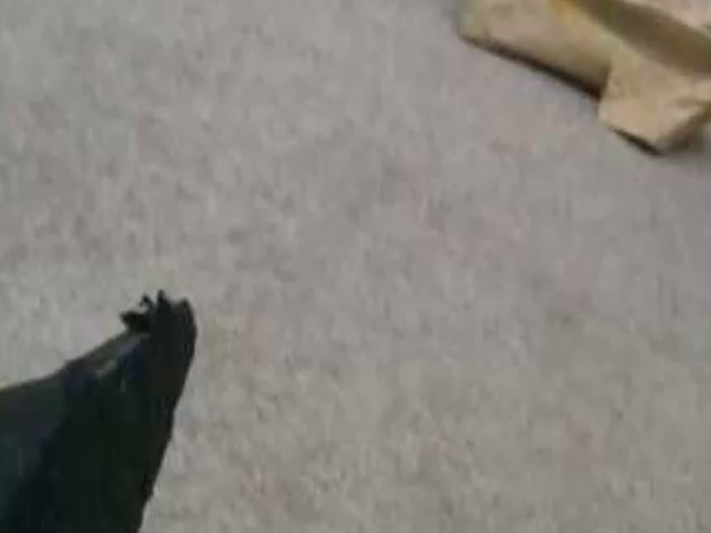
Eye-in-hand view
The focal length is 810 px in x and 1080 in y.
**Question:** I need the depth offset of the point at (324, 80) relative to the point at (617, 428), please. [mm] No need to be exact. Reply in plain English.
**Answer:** Depth-wise, the point at (324, 80) exceeds the point at (617, 428) by 121 mm.

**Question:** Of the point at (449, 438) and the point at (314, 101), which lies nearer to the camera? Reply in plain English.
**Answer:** Of the point at (449, 438) and the point at (314, 101), nearest the camera position is the point at (449, 438).

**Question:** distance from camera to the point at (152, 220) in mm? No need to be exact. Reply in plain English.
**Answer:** Along the camera's viewing axis, the point at (152, 220) is 280 mm out.

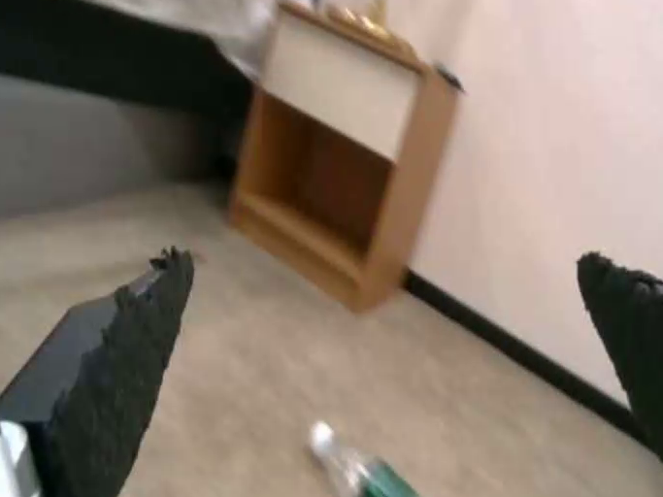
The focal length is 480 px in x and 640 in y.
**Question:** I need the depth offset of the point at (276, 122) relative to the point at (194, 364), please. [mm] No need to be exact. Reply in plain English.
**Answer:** Depth-wise, the point at (276, 122) exceeds the point at (194, 364) by 576 mm.

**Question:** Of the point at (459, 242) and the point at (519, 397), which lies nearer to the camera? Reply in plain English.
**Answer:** Of the point at (459, 242) and the point at (519, 397), nearest the camera position is the point at (519, 397).

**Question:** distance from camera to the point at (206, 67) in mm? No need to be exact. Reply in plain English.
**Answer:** Along the camera's viewing axis, the point at (206, 67) is 1134 mm out.

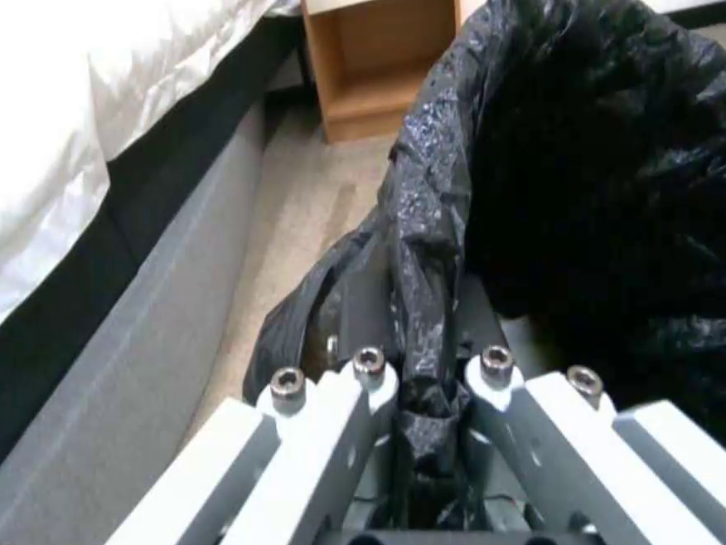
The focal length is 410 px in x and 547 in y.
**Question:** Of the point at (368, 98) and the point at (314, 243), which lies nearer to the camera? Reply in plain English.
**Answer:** Of the point at (368, 98) and the point at (314, 243), nearest the camera position is the point at (314, 243).

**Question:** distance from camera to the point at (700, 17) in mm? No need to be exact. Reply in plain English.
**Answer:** Along the camera's viewing axis, the point at (700, 17) is 1166 mm out.

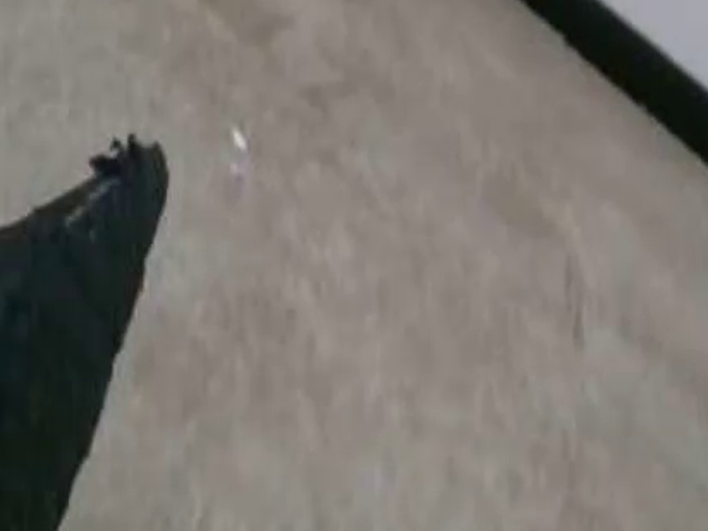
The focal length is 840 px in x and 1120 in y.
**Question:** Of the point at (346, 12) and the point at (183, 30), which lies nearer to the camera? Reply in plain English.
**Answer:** Of the point at (346, 12) and the point at (183, 30), nearest the camera position is the point at (183, 30).

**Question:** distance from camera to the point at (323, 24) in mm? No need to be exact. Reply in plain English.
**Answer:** Along the camera's viewing axis, the point at (323, 24) is 594 mm out.

